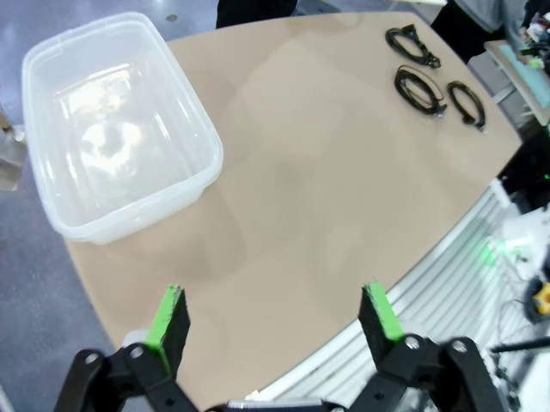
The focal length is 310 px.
Which has more distance from the camera: pixel (473, 96) or pixel (37, 352)? Use a full sentence.

Seen from the camera, of pixel (37, 352) and pixel (473, 96) the further one is pixel (37, 352).

For pixel (485, 63) and pixel (16, 217), which is farther from the camera? Use a full sentence.

Comparing how far pixel (485, 63) and pixel (16, 217) are from the camera, the farther is pixel (485, 63).

Does pixel (90, 306) or pixel (183, 22) sit farther from the camera? Use a full sentence.

Of pixel (90, 306) and pixel (183, 22), the one sitting further away is pixel (183, 22).

what depth is pixel (379, 111) at
Measure in mm. Use a full sentence.

Pixel (379, 111) is at a depth of 605 millimeters.

So how far is pixel (473, 96) from pixel (379, 111)? Measure in mm. Use a full sentence.

The actual distance between pixel (473, 96) and pixel (379, 111) is close to 424 millimeters.

In the actual world, pixel (16, 217) is how far from pixel (485, 63)? Measure in mm. Use a full sentence.

The Euclidean distance from pixel (16, 217) to pixel (485, 63) measures 3799 millimeters.

